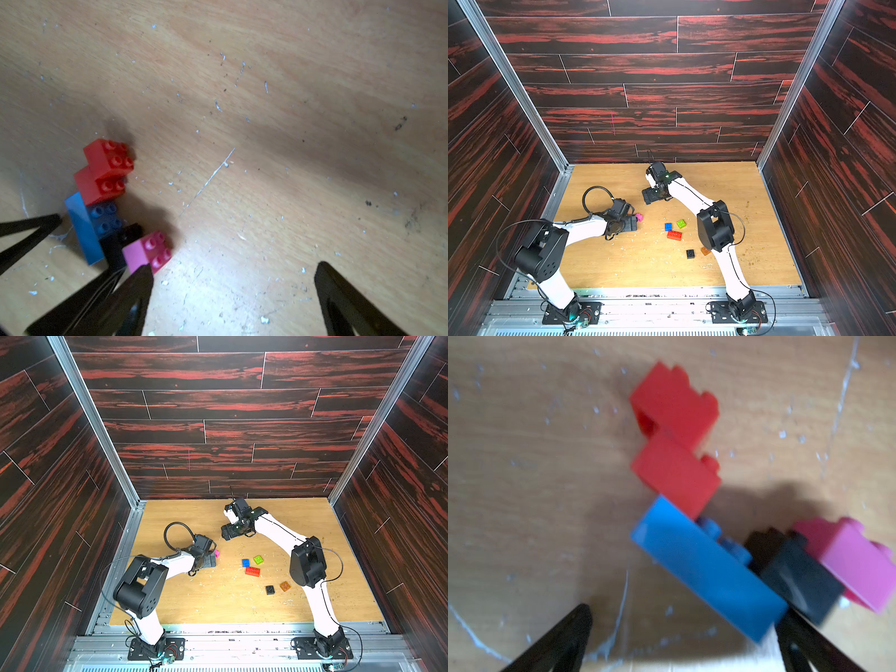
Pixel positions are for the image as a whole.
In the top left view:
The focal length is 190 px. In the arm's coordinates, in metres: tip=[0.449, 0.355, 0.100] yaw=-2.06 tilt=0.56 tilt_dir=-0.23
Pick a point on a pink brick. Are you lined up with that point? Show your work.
Pink brick: at (147, 251)
Where the gripper would land: (243, 229)
Gap right in the image ≈ -0.082 m
Gap up in the image ≈ -0.014 m
Image right, in the arm's axes = (cos(yaw), sin(yaw)) = (cos(-2.06), sin(-2.06)) = (-0.470, -0.883)
Image up, in the arm's axes = (-sin(yaw), cos(yaw)) = (0.883, -0.470)
Move = gap right × image right + gap up × image up = -0.082 × (-0.470, -0.883) + (-0.014) × (0.883, -0.470) = (0.026, 0.079) m
New position = tip + move = (0.449, 0.355) + (0.026, 0.079) = (0.475, 0.434) m
Length of the move = √(0.026² + 0.079²) = 0.083 m
Lined up (within 0.02 m)? 0.083 ≥ 0.02, so no
